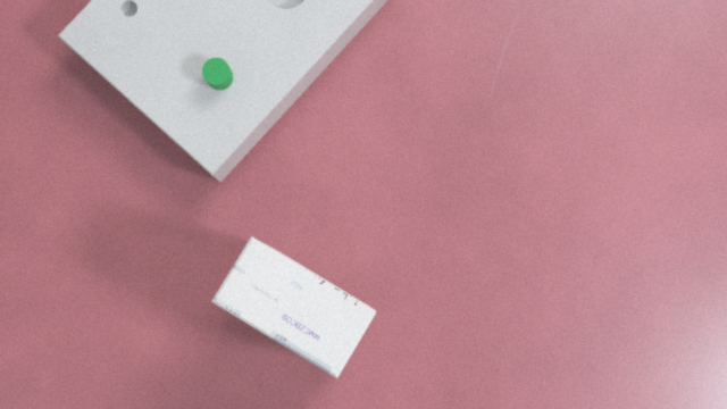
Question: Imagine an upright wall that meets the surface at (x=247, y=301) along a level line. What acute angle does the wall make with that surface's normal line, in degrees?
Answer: 0°

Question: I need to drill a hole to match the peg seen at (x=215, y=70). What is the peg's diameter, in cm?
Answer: 0.9 cm

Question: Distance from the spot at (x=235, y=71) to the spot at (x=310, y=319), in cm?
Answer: 9.7 cm

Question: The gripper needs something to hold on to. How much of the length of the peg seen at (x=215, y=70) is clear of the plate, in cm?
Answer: 0.9 cm

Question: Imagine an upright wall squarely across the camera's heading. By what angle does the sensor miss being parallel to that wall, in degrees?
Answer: 84°

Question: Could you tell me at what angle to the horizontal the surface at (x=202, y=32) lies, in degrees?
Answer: 0°

